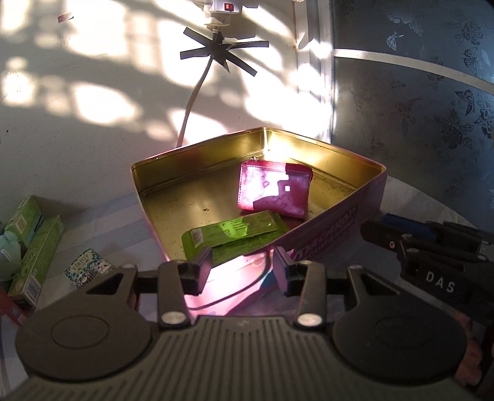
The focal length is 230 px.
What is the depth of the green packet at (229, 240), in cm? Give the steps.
Physical size ~ 12.3 cm
Endpoints: (184, 252), (286, 226)
Apparent size = sqrt((286 - 184)**2 + (252 - 226)**2) = 105 px
Distance = focal length * physical size / apparent size = 230 * 12.3 / 105 = 26.9 cm
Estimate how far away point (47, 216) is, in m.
0.35
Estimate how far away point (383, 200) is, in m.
0.33
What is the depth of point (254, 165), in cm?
31.4
